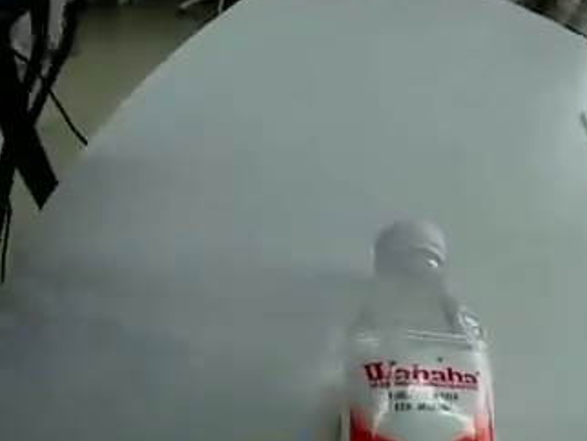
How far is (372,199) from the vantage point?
0.228 meters

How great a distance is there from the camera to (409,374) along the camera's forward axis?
104 millimetres

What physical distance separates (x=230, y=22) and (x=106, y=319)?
0.357 metres

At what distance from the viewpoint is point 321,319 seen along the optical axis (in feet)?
0.576

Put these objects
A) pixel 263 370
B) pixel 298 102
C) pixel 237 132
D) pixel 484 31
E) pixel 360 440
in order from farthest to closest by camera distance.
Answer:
pixel 484 31 > pixel 298 102 > pixel 237 132 > pixel 263 370 > pixel 360 440

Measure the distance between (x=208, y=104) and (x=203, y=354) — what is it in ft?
0.639

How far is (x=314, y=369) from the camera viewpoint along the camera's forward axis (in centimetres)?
16.0

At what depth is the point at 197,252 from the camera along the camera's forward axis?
199 millimetres

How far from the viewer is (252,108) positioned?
0.285m

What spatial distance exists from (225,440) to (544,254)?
0.710 feet

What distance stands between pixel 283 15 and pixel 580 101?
0.394 meters

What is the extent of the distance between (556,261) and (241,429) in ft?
0.698

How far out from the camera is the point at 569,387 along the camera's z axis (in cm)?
14.9

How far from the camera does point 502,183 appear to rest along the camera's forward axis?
9.80 inches

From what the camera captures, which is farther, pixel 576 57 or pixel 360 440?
pixel 576 57

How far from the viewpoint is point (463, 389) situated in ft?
0.321

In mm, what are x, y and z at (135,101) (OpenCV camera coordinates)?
(-137, -101, 294)

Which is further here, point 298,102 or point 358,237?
point 298,102

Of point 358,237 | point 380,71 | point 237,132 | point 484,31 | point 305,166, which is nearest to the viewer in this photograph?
point 358,237

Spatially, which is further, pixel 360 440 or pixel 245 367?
pixel 245 367

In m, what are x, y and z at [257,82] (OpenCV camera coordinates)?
(-0.036, -0.115, 0.312)

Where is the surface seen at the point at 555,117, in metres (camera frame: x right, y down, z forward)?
(0.268, -0.126, 0.336)

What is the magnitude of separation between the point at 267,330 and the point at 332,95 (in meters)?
0.204
